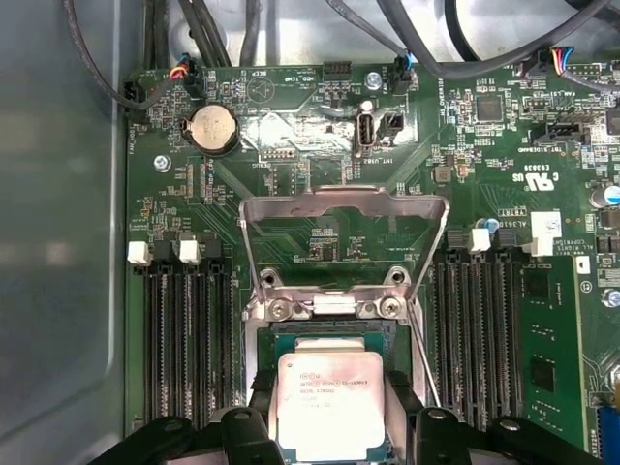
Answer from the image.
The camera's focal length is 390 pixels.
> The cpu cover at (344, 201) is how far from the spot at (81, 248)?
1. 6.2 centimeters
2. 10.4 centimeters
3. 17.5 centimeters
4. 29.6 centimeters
2
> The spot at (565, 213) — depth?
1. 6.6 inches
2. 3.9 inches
1
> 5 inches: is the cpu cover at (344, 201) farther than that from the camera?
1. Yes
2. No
1
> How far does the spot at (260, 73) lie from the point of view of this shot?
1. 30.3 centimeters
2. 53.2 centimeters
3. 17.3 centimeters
3
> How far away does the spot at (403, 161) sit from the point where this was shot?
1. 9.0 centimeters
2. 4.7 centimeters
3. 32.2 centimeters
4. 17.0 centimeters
4
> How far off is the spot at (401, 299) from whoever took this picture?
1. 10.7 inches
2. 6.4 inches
2
